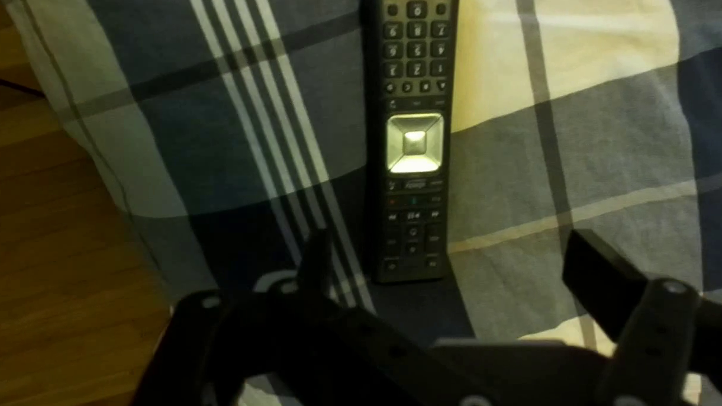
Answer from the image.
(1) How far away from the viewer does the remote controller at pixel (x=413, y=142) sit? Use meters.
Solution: Around 0.25 meters.
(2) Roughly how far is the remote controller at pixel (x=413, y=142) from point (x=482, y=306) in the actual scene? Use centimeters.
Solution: Around 13 centimeters.
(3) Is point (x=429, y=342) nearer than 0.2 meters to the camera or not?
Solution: No.
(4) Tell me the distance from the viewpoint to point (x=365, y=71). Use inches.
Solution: Around 10 inches.
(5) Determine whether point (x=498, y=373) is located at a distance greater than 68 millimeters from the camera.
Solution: Yes.
